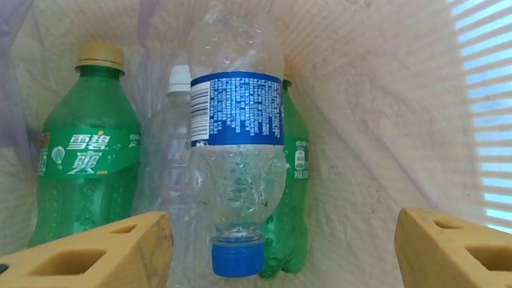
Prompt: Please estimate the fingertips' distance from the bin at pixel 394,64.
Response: I'd put it at 109 mm.

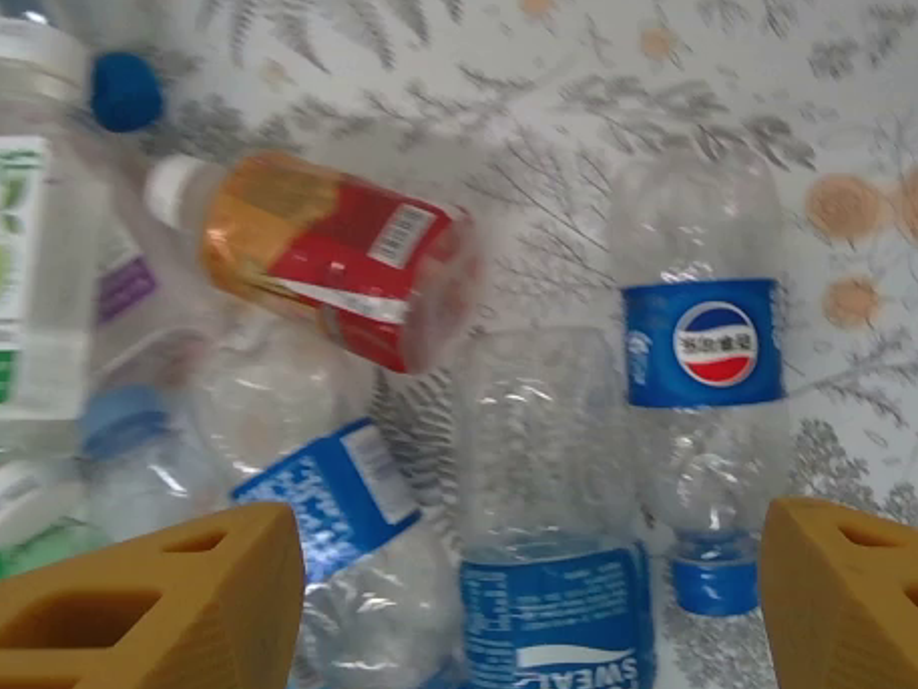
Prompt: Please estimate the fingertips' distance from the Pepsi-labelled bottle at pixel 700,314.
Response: I'd put it at 173 mm.

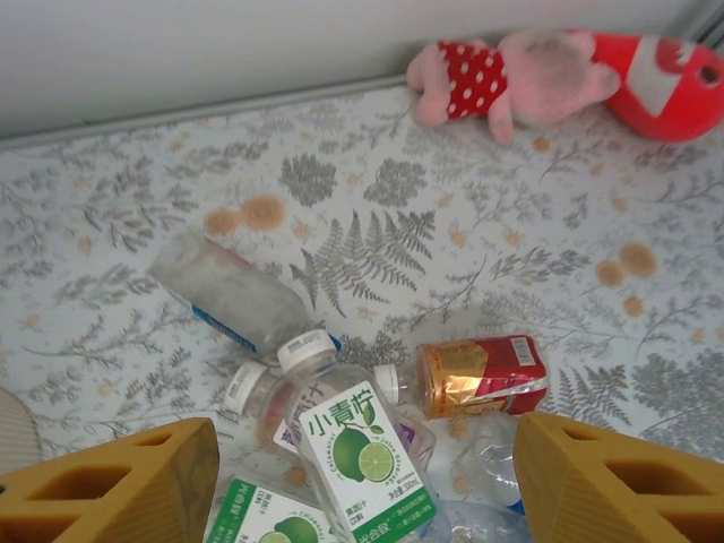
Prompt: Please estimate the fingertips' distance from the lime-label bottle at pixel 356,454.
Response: I'd put it at 204 mm.

